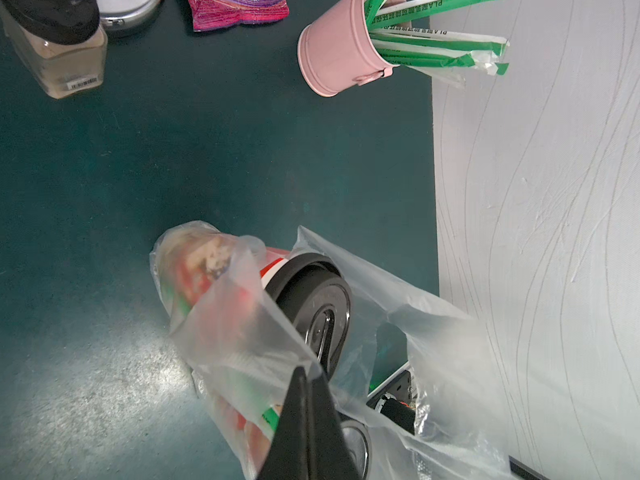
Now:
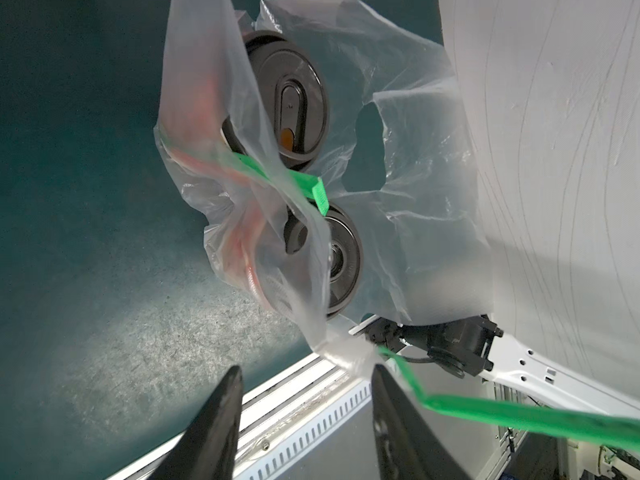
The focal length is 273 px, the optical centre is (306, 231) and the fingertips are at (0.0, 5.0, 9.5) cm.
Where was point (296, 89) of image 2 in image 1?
[327, 314]
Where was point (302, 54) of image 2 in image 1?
[345, 287]
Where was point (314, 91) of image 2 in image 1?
[343, 314]
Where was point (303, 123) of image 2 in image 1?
[329, 340]
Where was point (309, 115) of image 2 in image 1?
[334, 333]
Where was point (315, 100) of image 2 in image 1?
[342, 320]
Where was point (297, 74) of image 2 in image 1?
[331, 303]
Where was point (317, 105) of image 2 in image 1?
[342, 324]
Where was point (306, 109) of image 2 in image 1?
[332, 328]
